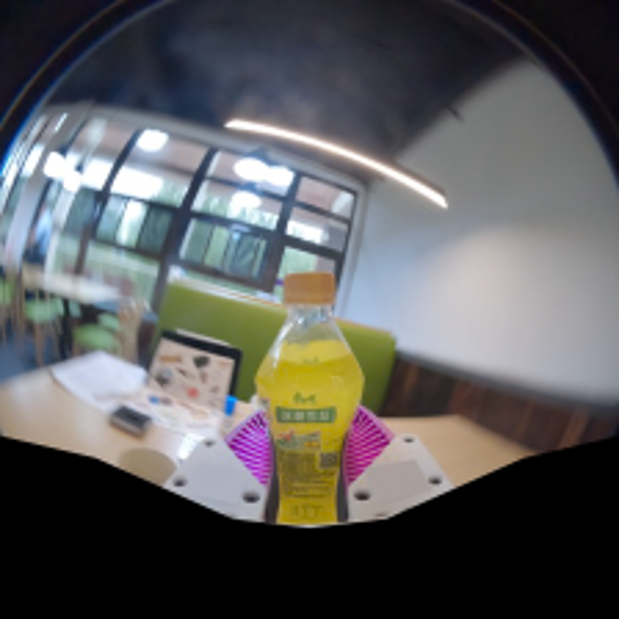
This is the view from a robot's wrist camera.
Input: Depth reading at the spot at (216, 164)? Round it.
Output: 7 feet
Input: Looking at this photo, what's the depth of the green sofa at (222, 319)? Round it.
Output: 4 feet
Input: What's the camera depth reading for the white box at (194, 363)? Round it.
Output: 2 feet
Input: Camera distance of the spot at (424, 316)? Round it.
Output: 4 feet
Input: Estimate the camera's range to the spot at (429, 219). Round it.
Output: 4 feet
